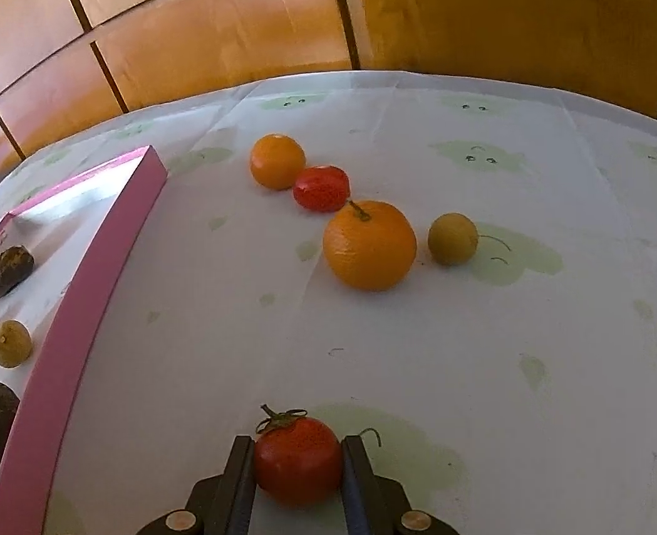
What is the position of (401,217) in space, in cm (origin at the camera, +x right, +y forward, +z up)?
(3.1, 16.2, 2.2)

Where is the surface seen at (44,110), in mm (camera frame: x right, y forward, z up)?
(-533, 560, 343)

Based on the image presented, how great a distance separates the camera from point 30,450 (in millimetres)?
109

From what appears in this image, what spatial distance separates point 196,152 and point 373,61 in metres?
0.247

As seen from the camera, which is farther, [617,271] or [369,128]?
[369,128]

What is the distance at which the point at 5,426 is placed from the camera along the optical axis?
0.118m

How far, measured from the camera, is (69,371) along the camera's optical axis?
14.8cm

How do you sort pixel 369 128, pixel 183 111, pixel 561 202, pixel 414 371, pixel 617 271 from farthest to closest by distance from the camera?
pixel 183 111
pixel 369 128
pixel 561 202
pixel 617 271
pixel 414 371

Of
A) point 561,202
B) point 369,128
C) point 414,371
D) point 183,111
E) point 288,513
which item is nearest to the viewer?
point 288,513

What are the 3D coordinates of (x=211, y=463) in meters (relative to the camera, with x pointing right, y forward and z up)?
(-0.043, 0.122, -0.070)

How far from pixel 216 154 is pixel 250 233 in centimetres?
12.4

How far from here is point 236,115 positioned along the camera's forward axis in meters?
0.363

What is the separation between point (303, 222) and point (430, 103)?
19.3 cm

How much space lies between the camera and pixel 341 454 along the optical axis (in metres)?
0.105

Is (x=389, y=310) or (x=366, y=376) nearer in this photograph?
(x=366, y=376)

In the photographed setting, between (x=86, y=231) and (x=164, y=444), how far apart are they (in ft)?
0.678

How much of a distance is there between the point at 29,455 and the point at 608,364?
0.246m

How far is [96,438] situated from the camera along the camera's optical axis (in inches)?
5.24

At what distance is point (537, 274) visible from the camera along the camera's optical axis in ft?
0.550

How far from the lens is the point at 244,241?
21.1 cm

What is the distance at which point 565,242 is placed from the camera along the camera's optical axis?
7.12 inches

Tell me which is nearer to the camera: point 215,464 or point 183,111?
point 215,464

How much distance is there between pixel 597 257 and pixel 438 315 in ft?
0.338
